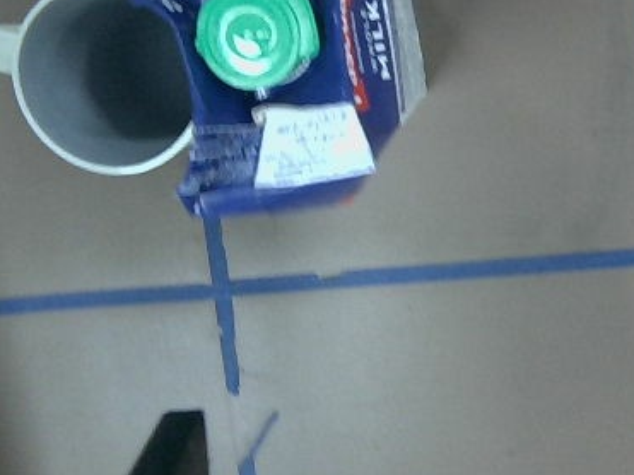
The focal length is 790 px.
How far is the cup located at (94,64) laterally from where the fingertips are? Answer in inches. 6.0 left
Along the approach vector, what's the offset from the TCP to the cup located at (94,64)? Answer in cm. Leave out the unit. 23.4
